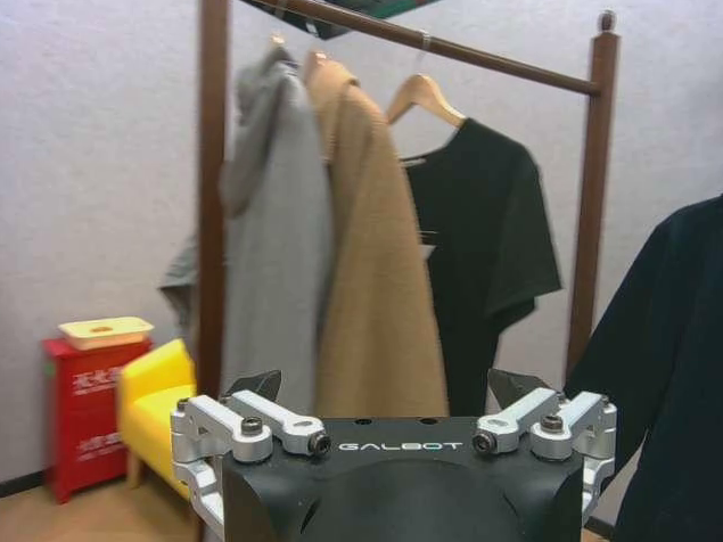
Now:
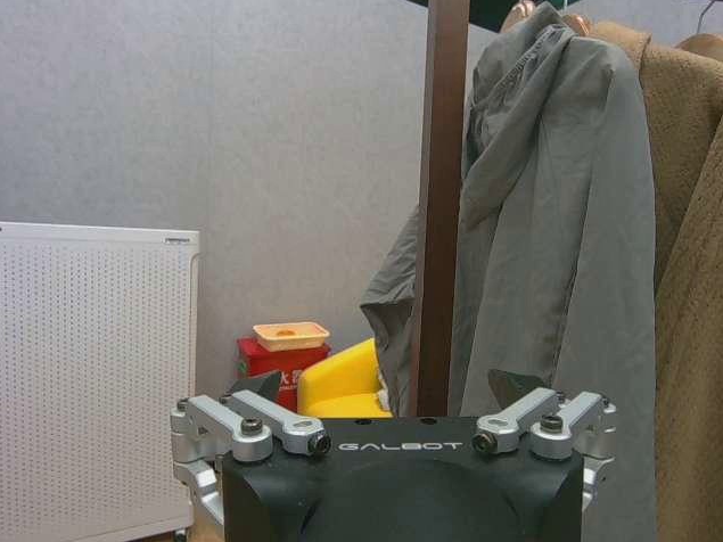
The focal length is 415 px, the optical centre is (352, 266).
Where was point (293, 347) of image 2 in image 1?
[109, 344]
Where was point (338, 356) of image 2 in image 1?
[164, 349]
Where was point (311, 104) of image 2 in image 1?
[124, 88]
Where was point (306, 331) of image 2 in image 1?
[126, 326]
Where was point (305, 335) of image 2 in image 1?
[124, 330]
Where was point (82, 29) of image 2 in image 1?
out of view
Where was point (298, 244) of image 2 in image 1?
[114, 236]
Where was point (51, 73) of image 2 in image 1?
out of view
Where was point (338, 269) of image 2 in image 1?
[162, 261]
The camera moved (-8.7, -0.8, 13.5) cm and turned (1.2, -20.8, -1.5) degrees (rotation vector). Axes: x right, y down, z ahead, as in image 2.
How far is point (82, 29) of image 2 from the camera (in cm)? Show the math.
Match in image 1: out of view, so can't triangulate
Depth by eye ≈ 140.8 cm
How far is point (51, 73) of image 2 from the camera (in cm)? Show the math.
Match in image 1: out of view, so can't triangulate
Depth by eye ≈ 138.1 cm
